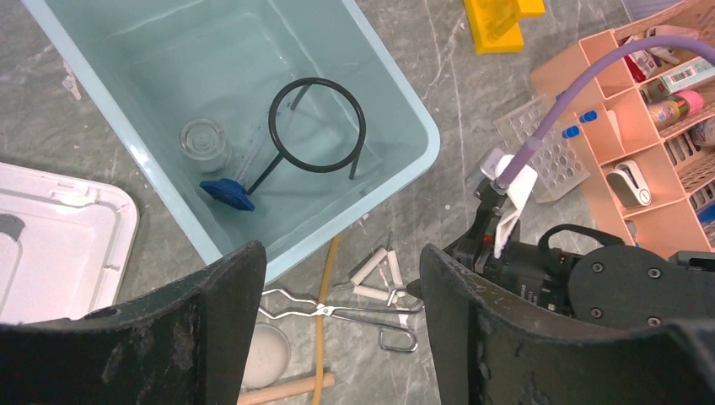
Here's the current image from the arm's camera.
**Based on this wrist cam shot, is the lid at (67, 217) left of where the TCP is now? (yes/no)**
Yes

**you're the gripper. is the blue cap at (224, 189) less than 0.34 m from your fingertips? (yes/no)**
Yes

**What is the depth gap between the gripper fingertips and the lid at (67, 217), along the approach direction only? Report lengths in m. Digits only.**
0.126

**What side-to-side motion aligns the claw with the teal tub at (177, 61)? Report lengths in m. Digits only. Count left as positive.**
0.193

**How much distance separates the camera from the teal tub at (177, 61)? Report lengths in m. Digits only.**
0.396

